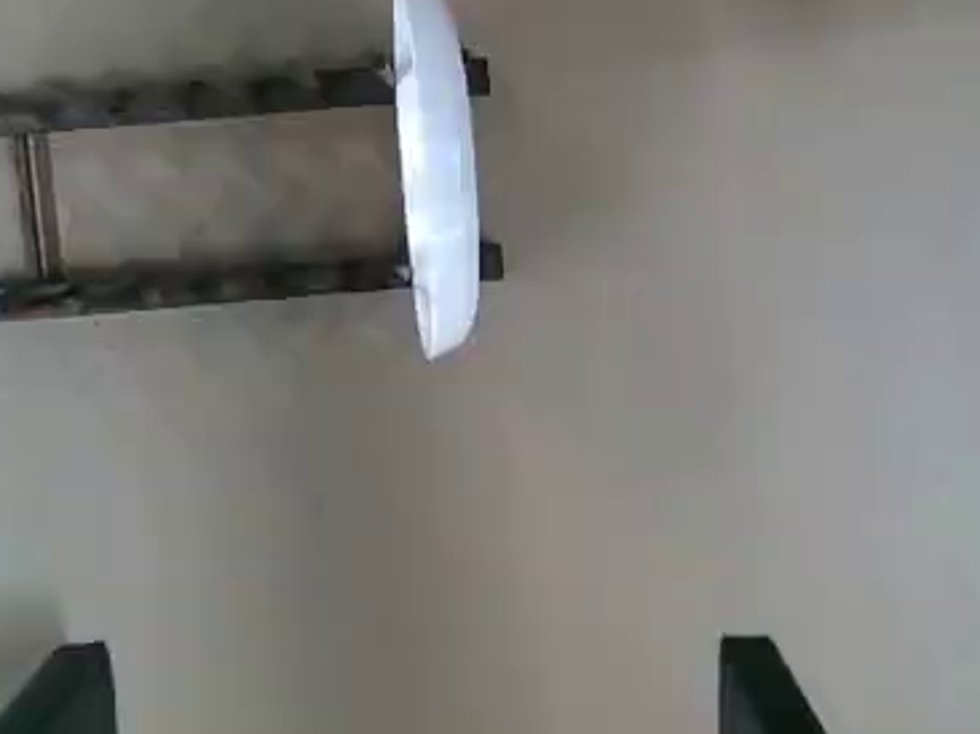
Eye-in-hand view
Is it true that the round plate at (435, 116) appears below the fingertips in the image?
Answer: No.
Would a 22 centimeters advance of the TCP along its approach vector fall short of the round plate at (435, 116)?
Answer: Yes.
